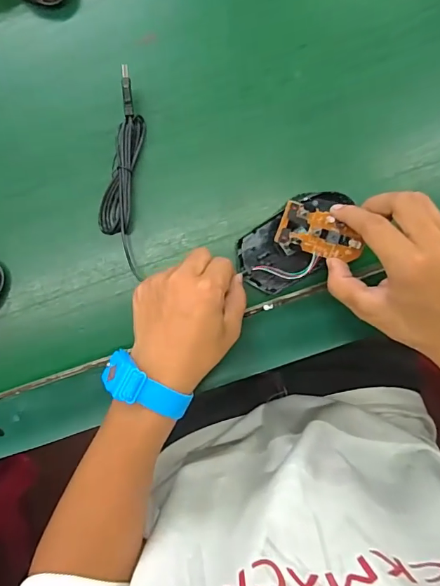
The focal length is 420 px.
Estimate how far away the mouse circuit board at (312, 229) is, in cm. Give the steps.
Edges: (279, 222), (363, 247)
Actual size ≈ 7.2 cm
Size in pixels = √((363 − 279)² + (247 − 222)²) = 88 px
Distance = focal length × actual size ÷ size in pixels = 420 × 7.2 ÷ 88 = 34.4 cm
